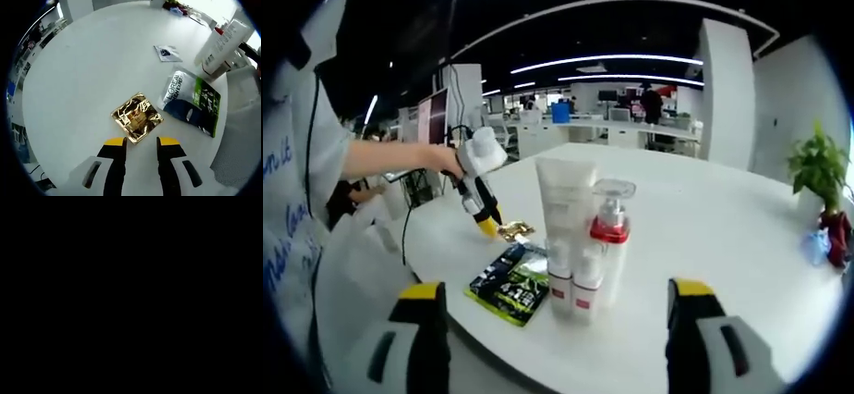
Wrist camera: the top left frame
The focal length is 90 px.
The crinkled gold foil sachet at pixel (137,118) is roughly 6.3 centimeters across.
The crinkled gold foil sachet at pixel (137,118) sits 13.8 centimeters from the camera.
